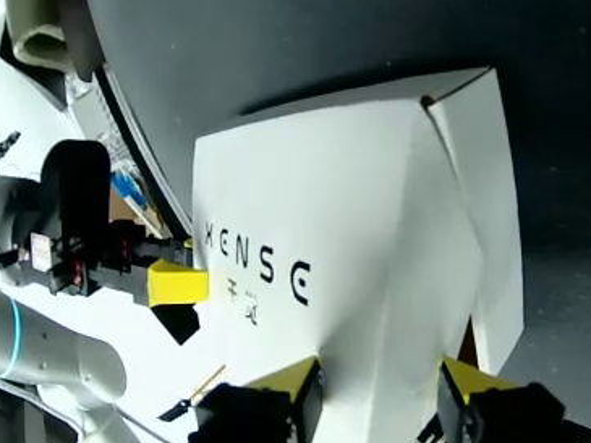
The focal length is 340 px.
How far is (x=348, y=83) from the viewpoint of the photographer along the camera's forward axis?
147mm

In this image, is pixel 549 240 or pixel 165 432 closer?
pixel 549 240

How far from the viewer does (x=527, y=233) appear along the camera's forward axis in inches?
4.54

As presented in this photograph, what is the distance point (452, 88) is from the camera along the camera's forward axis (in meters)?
0.08

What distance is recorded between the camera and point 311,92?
6.78 inches

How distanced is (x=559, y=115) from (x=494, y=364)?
116mm

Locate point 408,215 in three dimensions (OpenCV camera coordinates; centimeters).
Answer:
(2.9, -0.2, 8.5)

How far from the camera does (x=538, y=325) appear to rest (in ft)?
0.45

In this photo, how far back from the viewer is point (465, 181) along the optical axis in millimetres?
89

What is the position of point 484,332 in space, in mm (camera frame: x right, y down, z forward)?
(75, 46, 116)

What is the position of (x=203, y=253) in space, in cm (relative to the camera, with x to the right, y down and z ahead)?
(-6.8, 2.2, 24.0)

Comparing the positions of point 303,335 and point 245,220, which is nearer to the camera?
point 303,335

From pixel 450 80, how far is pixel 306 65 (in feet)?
0.30

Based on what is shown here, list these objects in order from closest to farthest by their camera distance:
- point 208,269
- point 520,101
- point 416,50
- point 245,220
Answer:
point 520,101 → point 416,50 → point 245,220 → point 208,269

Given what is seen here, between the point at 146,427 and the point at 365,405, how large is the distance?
4.20 meters

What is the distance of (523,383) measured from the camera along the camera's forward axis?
17.5 centimetres

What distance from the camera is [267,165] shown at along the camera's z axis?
14.2 cm

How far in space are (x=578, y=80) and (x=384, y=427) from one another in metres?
0.14

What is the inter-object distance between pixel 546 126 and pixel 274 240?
0.11 metres

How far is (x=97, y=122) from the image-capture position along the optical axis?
4.194ft

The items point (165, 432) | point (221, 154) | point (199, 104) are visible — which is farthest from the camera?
point (165, 432)

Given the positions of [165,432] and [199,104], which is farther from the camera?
[165,432]

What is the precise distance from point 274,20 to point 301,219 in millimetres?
113
